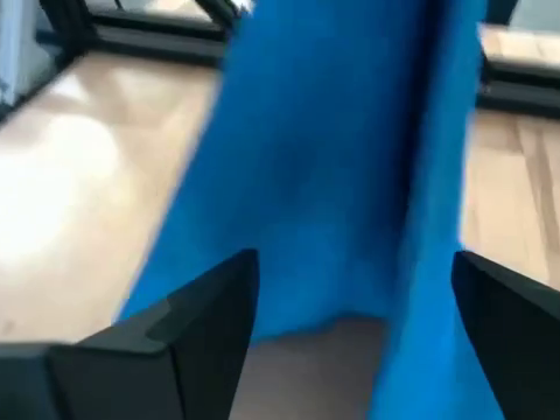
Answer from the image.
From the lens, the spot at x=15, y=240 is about 27.8 cm away.
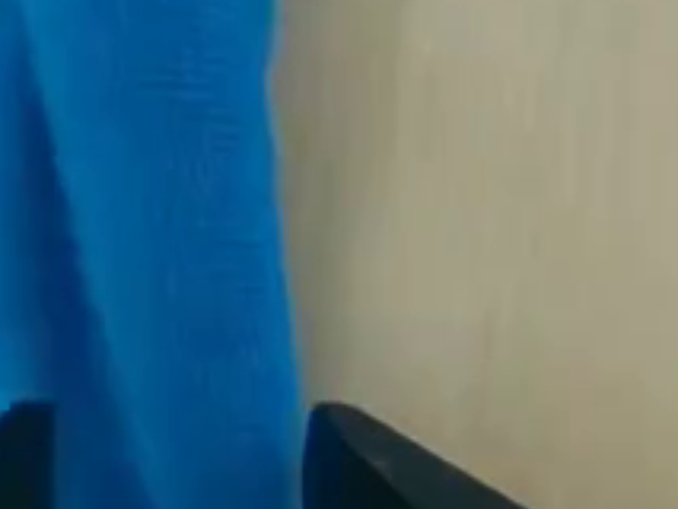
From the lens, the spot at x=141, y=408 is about 11.6 cm away.
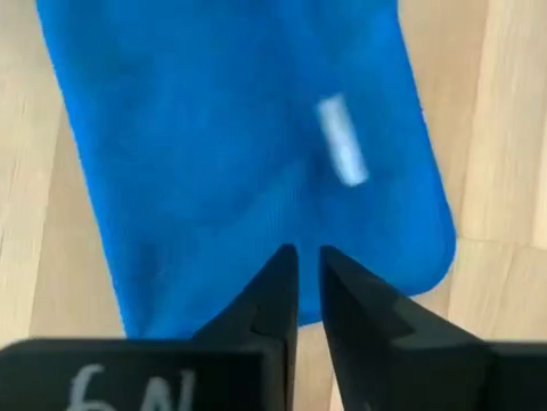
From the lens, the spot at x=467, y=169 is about 18.0 cm away.
